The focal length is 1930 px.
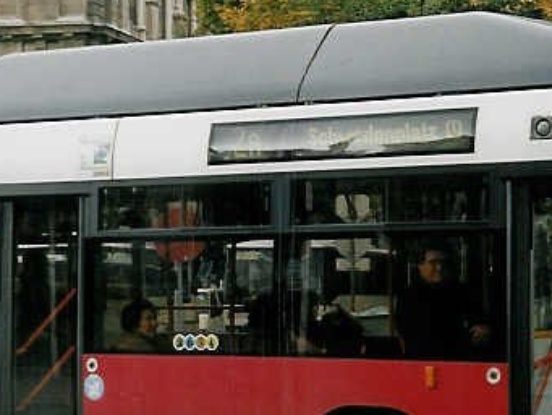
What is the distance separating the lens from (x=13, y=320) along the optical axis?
40.4ft

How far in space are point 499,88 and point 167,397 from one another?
2770mm

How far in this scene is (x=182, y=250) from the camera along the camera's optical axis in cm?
1163

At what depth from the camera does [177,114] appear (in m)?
11.9

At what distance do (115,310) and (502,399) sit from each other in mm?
2756

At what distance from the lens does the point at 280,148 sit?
11.3m

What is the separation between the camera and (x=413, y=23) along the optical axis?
37.6ft

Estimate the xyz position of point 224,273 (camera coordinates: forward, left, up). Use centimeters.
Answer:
(1145, 31, -39)

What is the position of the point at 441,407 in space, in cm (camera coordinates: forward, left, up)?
(1052, -90, -109)

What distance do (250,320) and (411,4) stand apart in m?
20.5

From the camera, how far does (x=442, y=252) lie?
10593 millimetres

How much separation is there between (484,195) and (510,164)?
23 centimetres

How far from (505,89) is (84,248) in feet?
9.68

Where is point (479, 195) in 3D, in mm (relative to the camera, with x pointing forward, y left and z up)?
(10490, -1103, 66)

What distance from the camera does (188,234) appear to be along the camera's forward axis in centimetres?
1160

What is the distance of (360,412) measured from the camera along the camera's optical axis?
1097cm

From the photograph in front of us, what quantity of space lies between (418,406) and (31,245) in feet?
9.93

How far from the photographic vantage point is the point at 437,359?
34.7ft
